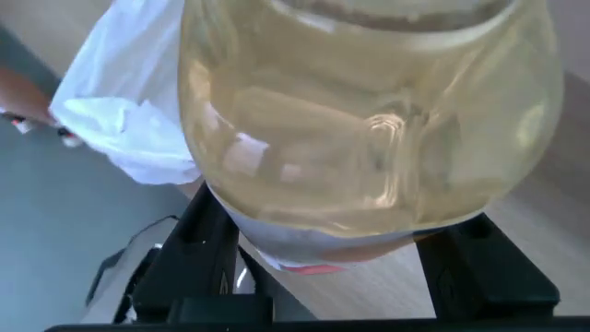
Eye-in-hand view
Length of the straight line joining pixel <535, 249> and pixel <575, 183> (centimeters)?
About 9 cm apart.
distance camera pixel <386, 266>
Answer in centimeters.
About 39 cm from the camera.
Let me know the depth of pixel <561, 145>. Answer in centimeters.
35 cm from the camera.
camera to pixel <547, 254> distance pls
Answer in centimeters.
Around 33 cm.
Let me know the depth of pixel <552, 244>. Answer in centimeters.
34 cm, roughly.
